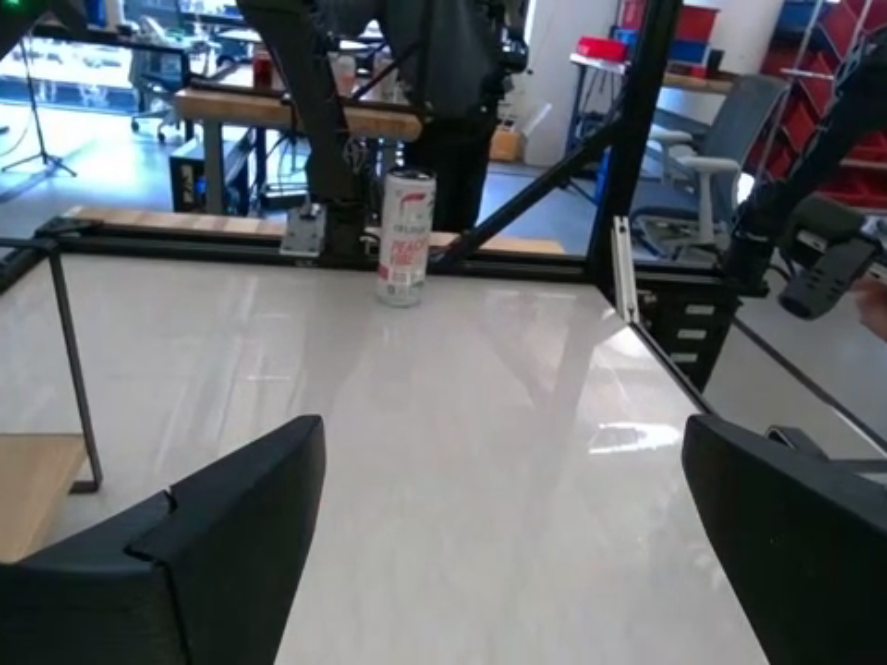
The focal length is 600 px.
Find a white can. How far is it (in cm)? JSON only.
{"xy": [411, 183], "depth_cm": 67.7}
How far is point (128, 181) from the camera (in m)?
3.29
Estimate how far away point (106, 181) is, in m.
3.23
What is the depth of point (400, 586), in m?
0.39
